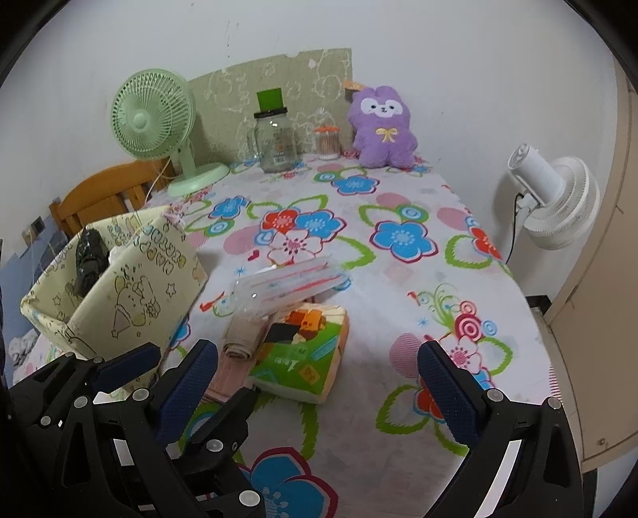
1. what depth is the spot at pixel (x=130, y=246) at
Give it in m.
0.152 meters
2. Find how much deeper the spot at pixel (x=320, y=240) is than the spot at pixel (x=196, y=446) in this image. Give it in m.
0.223 meters
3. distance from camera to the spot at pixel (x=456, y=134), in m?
0.501 meters
